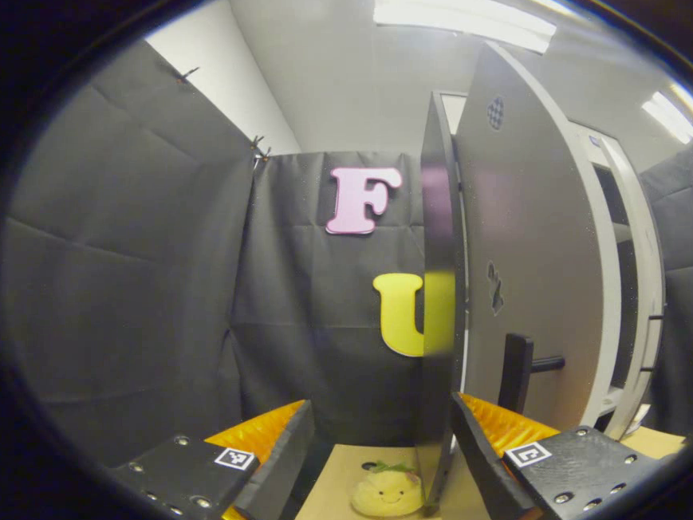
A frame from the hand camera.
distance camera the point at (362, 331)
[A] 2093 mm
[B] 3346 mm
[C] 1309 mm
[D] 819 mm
D
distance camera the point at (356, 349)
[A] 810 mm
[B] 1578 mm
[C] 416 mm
A
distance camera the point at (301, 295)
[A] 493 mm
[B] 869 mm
B
